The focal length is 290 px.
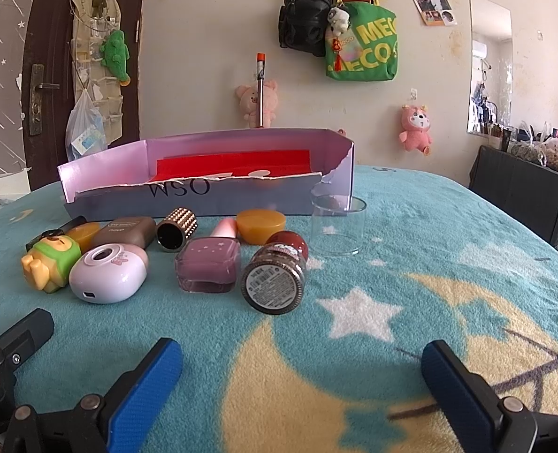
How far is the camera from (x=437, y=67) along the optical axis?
44.46 inches

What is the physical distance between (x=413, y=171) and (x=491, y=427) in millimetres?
517

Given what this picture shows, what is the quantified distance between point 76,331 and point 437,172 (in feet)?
5.147

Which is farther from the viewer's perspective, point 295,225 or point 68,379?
point 295,225

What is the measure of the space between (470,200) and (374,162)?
108.1 centimetres

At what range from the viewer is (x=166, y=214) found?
264 millimetres

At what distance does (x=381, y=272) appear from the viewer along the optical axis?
0.166 metres

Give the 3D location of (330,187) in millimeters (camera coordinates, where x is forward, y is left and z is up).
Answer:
(244, -44, 34)

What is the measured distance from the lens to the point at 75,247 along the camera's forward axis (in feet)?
0.539

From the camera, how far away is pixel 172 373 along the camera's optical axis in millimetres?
93

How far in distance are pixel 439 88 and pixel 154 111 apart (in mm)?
1463

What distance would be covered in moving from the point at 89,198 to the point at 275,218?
0.197 meters

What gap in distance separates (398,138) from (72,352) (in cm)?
146.2

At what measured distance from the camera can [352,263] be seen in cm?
17.9

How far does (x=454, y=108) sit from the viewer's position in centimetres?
119.7

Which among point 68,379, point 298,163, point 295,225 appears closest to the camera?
point 68,379

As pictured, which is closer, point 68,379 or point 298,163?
point 68,379

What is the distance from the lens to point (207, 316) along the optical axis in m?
0.134

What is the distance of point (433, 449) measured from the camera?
2.44 inches

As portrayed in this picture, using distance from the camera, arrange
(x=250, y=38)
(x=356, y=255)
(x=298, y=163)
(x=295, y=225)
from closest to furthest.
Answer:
(x=356, y=255)
(x=295, y=225)
(x=298, y=163)
(x=250, y=38)

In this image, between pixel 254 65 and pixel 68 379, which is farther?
pixel 254 65

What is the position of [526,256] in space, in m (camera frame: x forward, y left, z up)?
(0.179, -0.212, -0.018)

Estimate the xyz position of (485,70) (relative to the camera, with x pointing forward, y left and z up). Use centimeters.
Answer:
(108.4, -107.2, 89.4)
